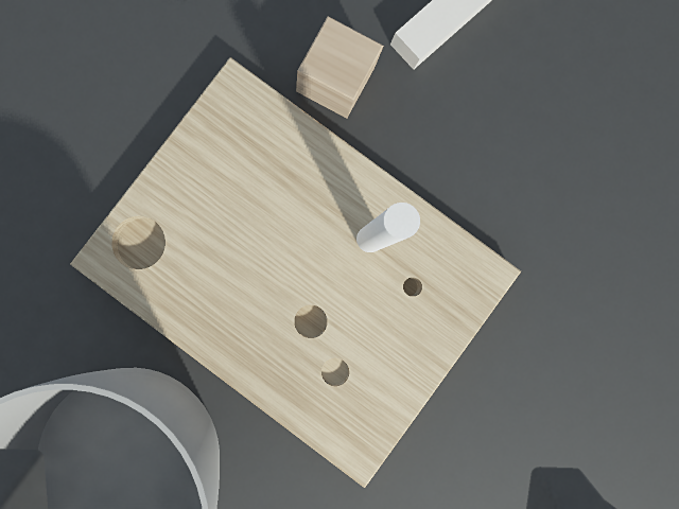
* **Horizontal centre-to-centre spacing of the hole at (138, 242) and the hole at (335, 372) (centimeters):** 8.0
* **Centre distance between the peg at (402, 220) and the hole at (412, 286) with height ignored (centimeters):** 2.2
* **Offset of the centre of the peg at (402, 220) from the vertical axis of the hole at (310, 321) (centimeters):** 3.5
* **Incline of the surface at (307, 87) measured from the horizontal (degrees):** 90
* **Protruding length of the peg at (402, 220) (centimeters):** 5.3
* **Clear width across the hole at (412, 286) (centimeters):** 0.7
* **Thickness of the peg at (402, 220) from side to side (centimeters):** 0.9
